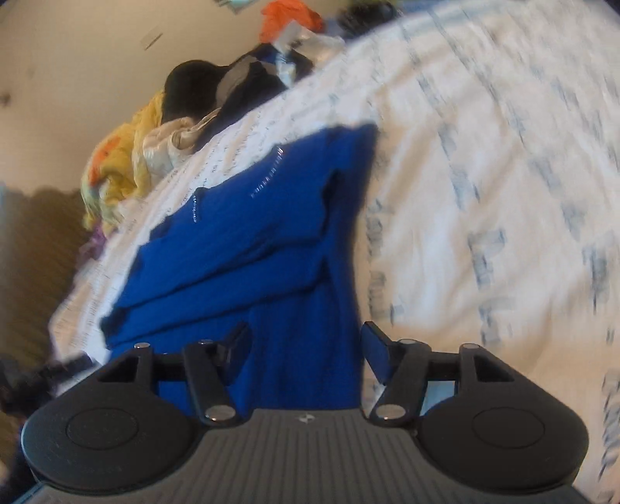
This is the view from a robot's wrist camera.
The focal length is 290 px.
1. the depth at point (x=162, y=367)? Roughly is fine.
8 cm
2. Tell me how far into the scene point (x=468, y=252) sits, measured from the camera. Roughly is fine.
15 cm
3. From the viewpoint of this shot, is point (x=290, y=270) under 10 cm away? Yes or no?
no
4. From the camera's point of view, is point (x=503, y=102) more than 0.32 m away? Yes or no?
no
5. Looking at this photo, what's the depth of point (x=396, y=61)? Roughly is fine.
35 cm
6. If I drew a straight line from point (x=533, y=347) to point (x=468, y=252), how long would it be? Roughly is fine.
7 cm
